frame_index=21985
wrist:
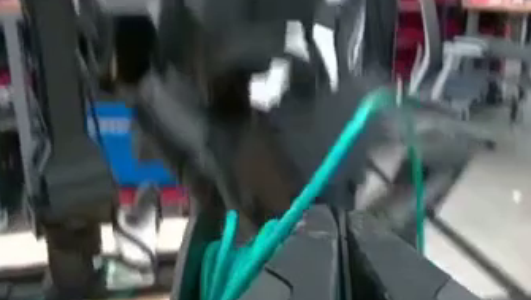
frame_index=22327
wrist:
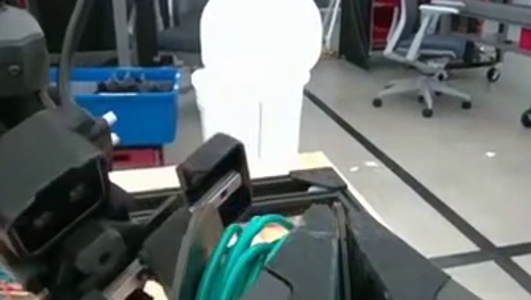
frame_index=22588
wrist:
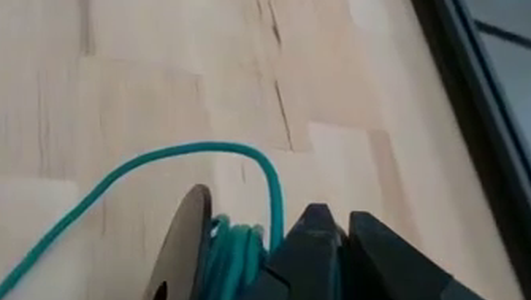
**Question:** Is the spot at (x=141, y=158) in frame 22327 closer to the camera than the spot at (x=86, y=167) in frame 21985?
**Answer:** No.

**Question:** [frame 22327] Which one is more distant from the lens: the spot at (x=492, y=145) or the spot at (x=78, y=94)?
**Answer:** The spot at (x=492, y=145).

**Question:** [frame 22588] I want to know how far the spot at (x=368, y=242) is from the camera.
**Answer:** 0.09 m.

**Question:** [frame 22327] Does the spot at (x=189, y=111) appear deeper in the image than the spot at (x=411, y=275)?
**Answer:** Yes.

